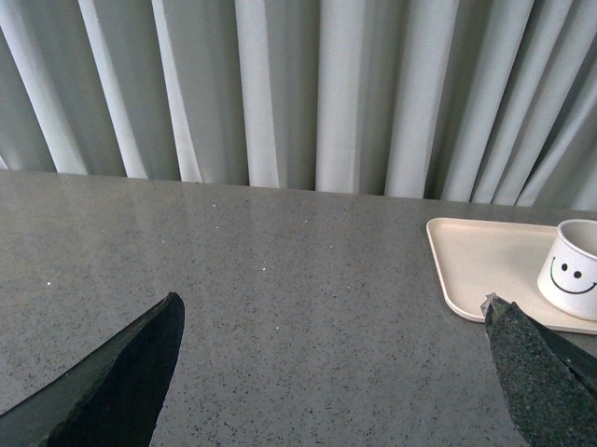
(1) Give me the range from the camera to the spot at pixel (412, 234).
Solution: The distance from the camera to the spot at pixel (412, 234) comes out to 23 in.
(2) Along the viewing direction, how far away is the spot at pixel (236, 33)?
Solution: The distance between the lens and the spot at pixel (236, 33) is 23 in.
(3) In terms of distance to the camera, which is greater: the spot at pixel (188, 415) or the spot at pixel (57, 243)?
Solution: Given the spot at pixel (188, 415) and the spot at pixel (57, 243), the farther one from the lens is the spot at pixel (57, 243).
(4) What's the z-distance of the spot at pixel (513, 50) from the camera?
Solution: The distance from the camera to the spot at pixel (513, 50) comes out to 20 in.
